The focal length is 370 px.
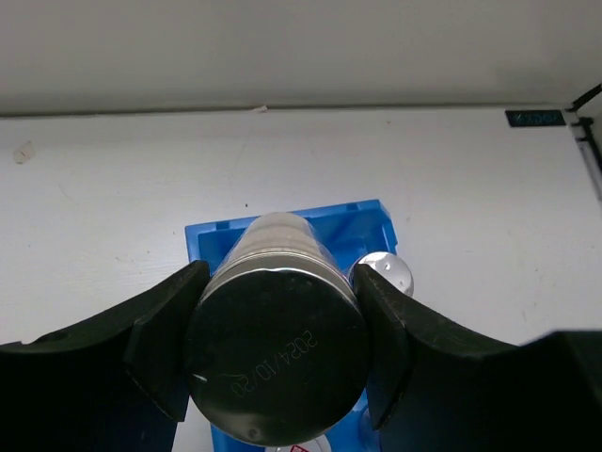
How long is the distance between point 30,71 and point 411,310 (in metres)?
0.526

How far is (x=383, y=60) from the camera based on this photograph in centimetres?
48.9

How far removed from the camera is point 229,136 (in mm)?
519

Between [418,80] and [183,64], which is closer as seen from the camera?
[183,64]

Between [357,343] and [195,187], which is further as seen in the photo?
[195,187]

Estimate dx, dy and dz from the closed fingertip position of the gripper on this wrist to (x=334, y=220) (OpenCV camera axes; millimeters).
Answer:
(49, -26, 254)

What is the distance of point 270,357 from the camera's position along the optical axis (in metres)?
0.101

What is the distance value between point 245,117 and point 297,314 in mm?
475

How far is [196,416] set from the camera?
0.409 metres

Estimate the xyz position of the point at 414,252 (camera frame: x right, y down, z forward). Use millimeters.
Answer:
(165, 32, 504)

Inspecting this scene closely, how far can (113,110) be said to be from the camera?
0.516 meters

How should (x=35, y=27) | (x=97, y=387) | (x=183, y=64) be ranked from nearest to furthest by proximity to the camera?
(x=97, y=387)
(x=35, y=27)
(x=183, y=64)

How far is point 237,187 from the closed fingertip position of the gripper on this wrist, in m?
0.363

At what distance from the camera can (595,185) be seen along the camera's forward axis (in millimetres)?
586

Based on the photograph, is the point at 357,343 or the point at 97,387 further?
the point at 357,343

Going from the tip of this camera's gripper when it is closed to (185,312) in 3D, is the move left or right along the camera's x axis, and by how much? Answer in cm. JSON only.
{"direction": "left", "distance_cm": 2.9}

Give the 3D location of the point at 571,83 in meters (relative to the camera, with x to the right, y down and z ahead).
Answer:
(0.445, -0.234, 0.586)

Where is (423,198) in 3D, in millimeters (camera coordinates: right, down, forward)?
(187, -45, 532)

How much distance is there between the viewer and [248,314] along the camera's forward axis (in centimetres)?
10.0

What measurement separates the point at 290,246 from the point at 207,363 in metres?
0.044

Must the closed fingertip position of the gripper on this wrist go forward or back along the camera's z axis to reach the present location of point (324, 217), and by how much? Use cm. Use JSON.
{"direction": "forward", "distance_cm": 23.4}

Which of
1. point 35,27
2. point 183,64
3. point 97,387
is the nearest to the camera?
point 97,387

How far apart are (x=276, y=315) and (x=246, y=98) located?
1.572 ft

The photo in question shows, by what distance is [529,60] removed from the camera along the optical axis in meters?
0.522

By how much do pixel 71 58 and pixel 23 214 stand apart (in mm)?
195

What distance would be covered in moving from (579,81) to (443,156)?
0.263 meters

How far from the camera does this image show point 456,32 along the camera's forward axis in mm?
457
